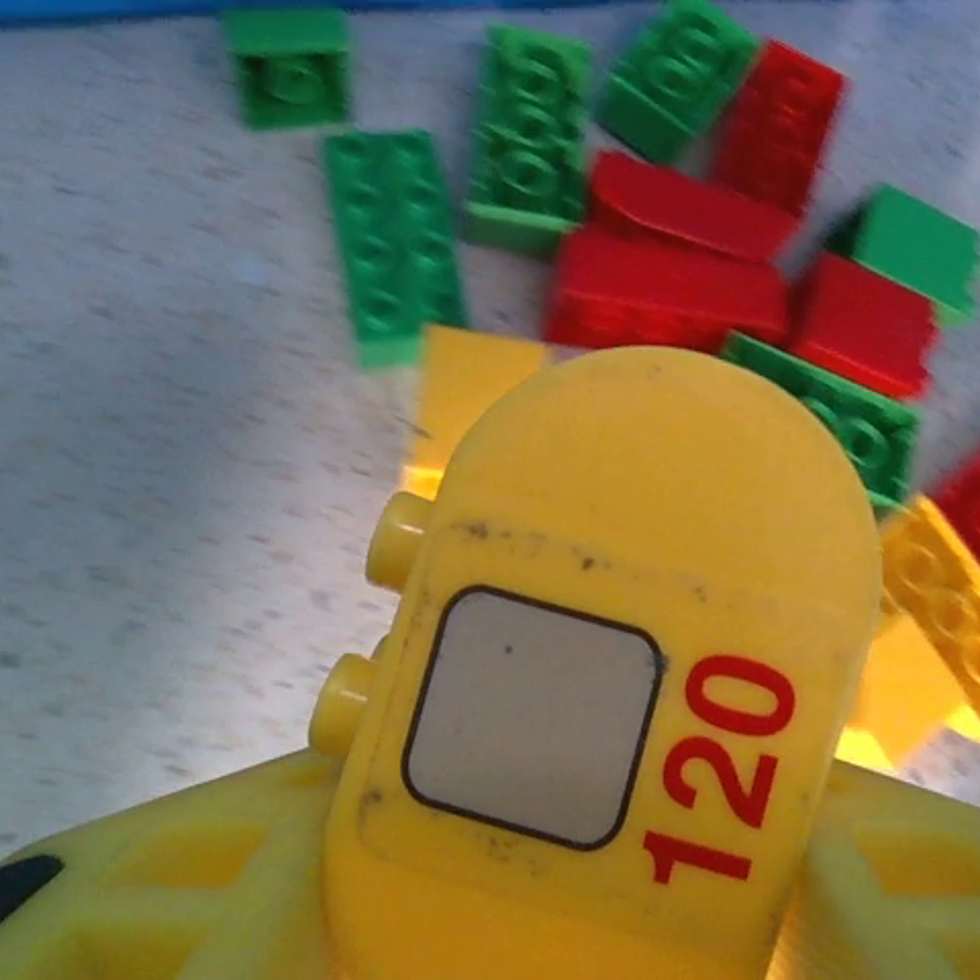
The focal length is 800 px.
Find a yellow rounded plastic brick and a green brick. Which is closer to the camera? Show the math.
Yellow rounded plastic brick: at (621, 654), depth ≈ 6.6 cm
Green brick: at (684, 66), depth ≈ 24.8 cm
Depths: 6.6 < 24.8
Answer: yellow rounded plastic brick
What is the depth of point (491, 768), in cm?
6.5
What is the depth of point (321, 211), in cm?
23.3
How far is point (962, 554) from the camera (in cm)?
22.7
